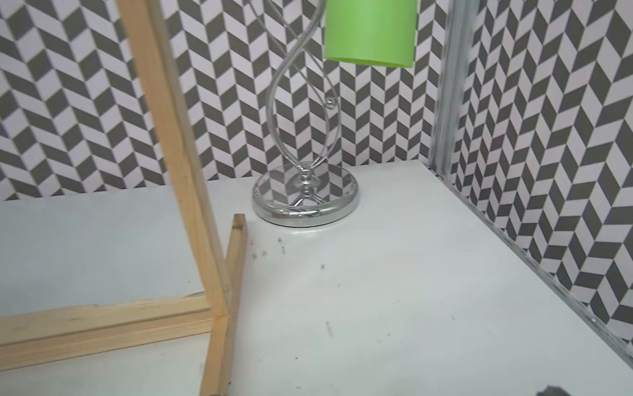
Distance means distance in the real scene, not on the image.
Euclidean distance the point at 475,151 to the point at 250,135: 13.7 inches
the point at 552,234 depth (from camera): 13.1 inches
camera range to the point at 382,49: 9.9 inches
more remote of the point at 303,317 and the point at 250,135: the point at 250,135
